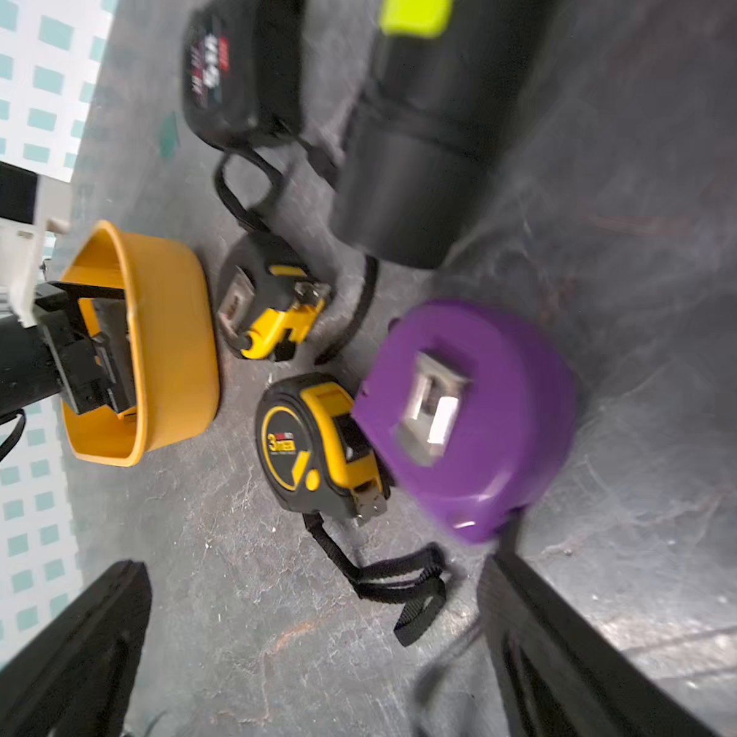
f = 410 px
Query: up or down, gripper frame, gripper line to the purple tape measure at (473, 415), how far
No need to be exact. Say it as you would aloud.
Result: up by two centimetres
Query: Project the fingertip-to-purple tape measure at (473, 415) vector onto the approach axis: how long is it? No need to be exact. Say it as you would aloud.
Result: three centimetres
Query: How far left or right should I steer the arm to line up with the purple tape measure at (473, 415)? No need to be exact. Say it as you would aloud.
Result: right by four centimetres
